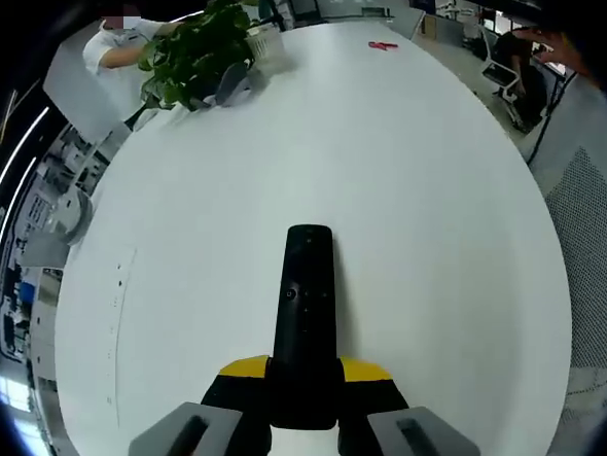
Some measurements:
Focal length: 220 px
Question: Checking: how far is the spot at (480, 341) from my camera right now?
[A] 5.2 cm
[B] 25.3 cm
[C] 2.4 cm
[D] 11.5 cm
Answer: [D]

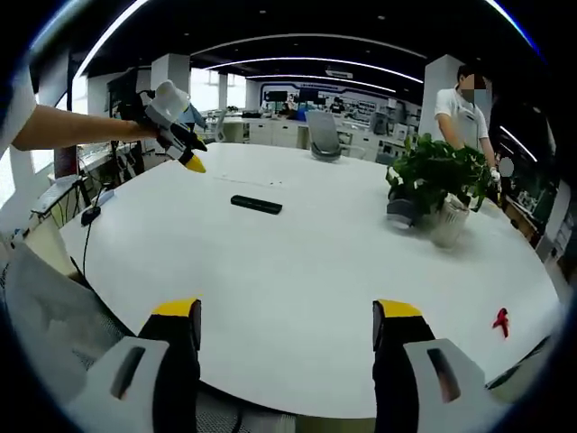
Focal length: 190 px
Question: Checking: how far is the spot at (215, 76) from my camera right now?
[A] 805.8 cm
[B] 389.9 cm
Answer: [B]

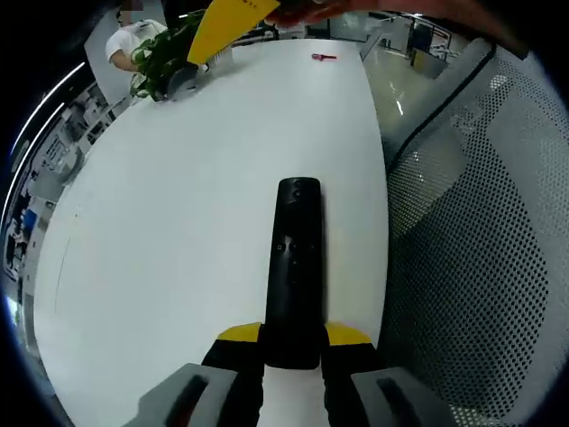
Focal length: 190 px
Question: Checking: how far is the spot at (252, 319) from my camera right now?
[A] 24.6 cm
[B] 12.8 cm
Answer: [B]

